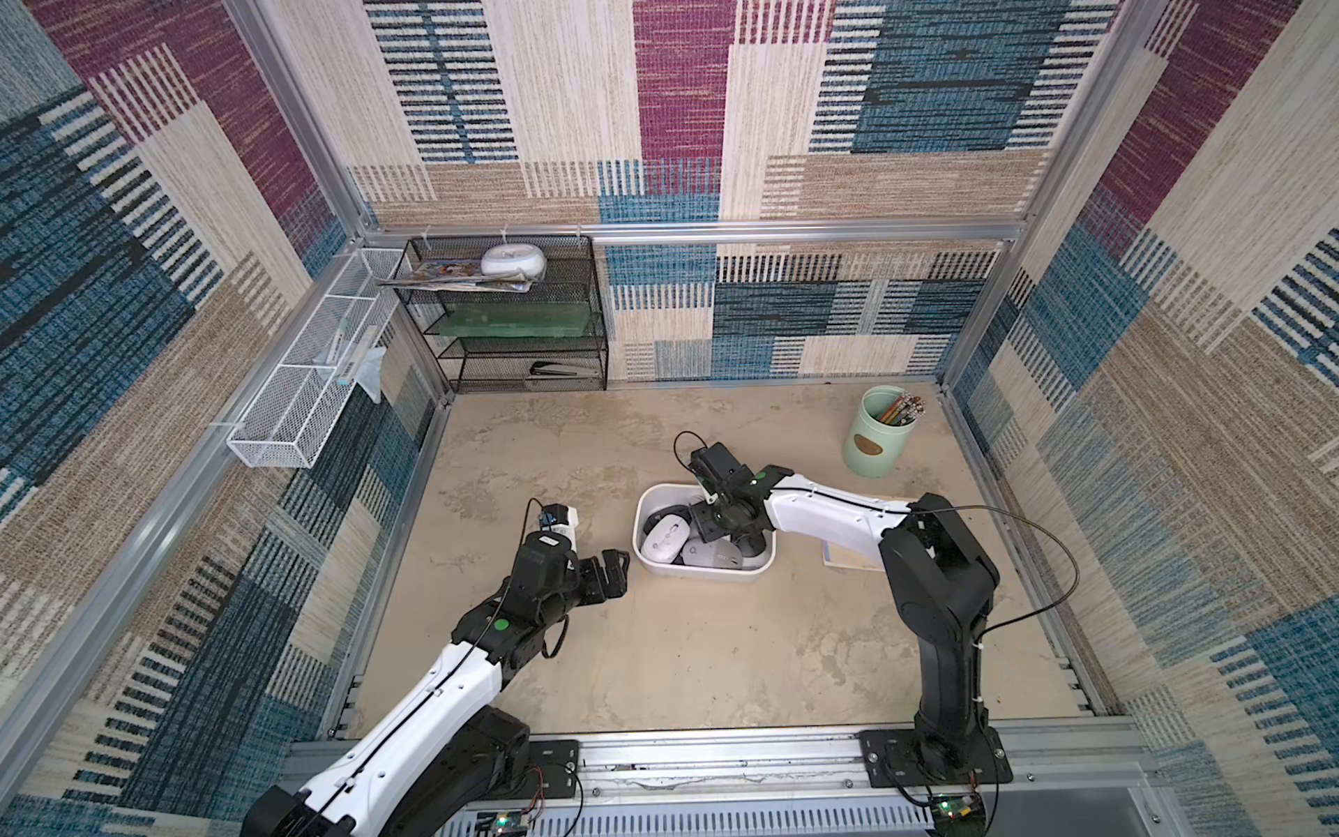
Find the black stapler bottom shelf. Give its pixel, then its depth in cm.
(558, 369), 110.5 cm
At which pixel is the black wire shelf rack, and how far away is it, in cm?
(482, 348), 117.1 cm
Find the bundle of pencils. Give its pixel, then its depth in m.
(906, 409), 0.939 m
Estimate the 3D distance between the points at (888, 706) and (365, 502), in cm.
95.0
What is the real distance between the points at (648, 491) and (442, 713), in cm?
53.0
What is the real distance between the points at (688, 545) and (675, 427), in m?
0.315
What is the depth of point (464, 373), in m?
1.144
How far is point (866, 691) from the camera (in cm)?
81.8
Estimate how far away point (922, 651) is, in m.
0.586
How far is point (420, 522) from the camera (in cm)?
101.4
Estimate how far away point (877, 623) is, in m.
0.884
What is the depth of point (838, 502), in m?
0.600
